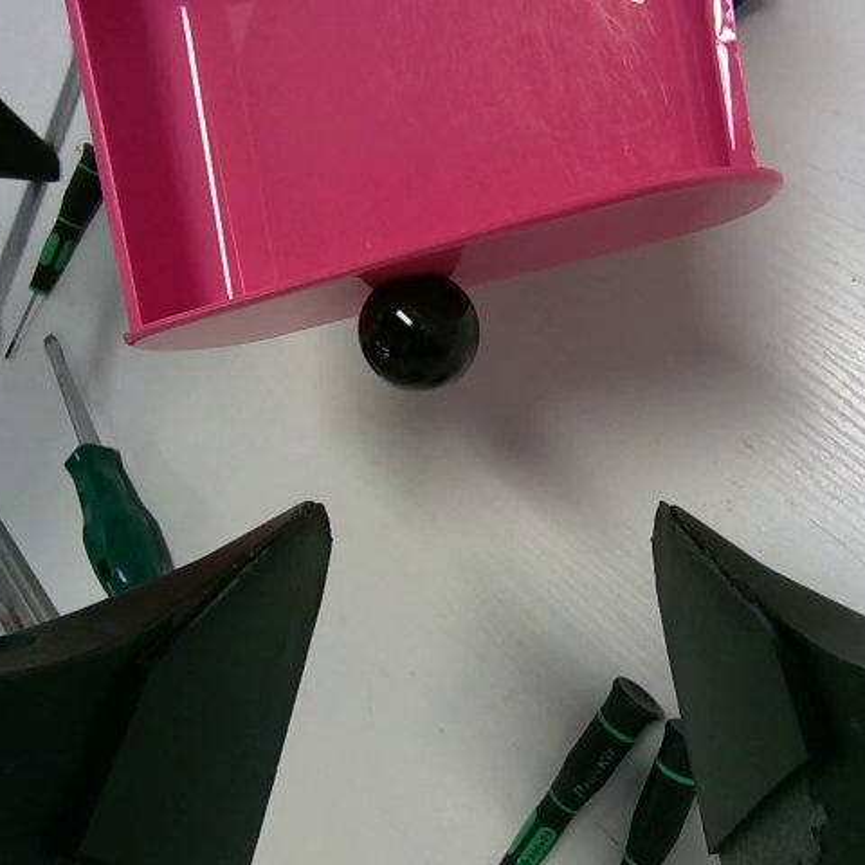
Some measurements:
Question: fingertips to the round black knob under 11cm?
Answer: yes

